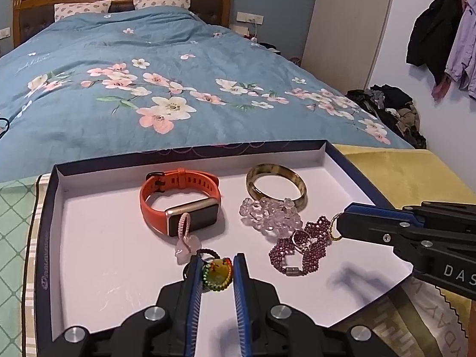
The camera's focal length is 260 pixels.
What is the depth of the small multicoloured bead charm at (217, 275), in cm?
13.4
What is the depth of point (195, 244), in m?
0.187
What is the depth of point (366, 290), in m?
0.181
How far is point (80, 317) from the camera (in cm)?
14.0
